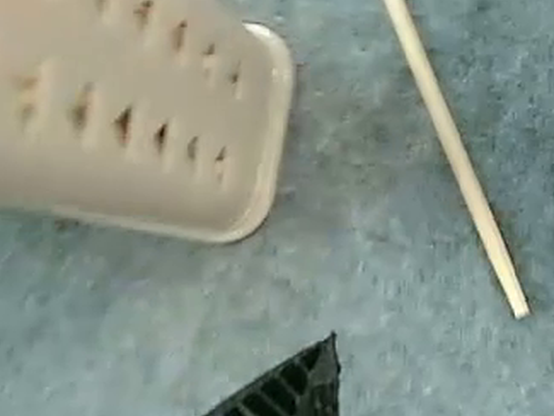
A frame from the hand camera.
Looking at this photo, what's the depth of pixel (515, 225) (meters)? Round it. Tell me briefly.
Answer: From the viewpoint of this photo, pixel (515, 225) is 0.22 m away.
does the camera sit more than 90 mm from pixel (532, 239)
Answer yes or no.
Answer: yes
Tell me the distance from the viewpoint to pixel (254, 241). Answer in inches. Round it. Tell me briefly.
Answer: Along the camera's viewing axis, pixel (254, 241) is 10 in out.
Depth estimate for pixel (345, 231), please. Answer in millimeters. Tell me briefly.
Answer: Relative to the camera, pixel (345, 231) sits at a depth of 236 mm.
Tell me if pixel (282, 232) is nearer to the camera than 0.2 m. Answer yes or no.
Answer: no
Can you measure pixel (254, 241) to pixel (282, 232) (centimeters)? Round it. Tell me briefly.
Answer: A straight line from pixel (254, 241) to pixel (282, 232) would be 1 cm long.
